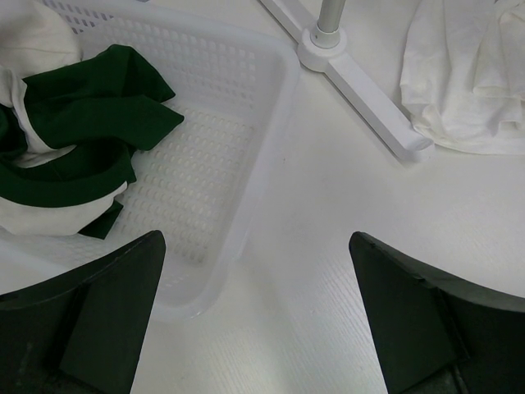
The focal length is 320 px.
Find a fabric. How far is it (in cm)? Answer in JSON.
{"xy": [97, 106], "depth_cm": 31.2}
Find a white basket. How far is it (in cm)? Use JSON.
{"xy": [232, 75], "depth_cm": 34.2}
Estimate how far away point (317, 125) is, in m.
0.38
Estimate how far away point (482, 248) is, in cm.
33.6
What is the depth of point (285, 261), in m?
0.34
